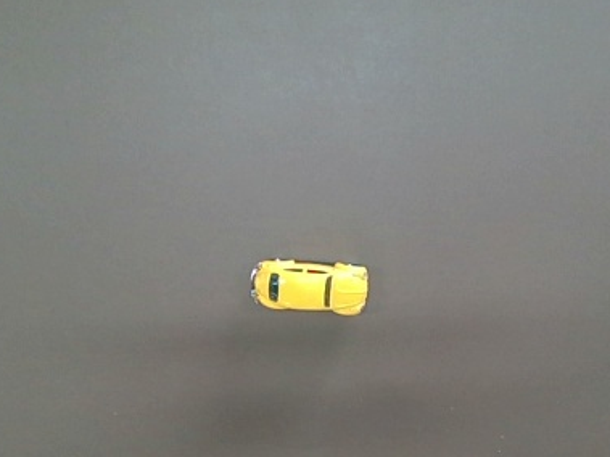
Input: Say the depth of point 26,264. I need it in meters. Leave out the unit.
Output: 0.606
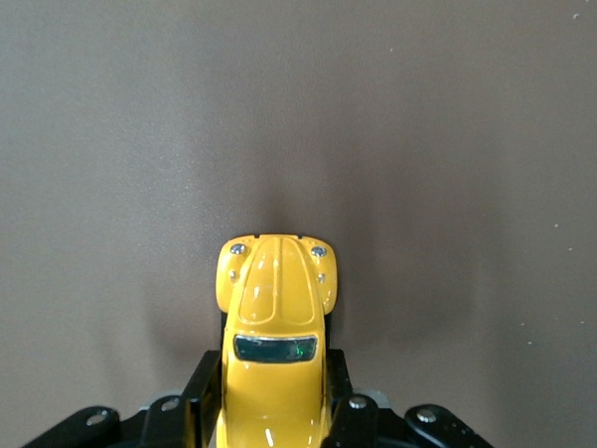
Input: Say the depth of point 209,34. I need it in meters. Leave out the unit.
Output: 0.156
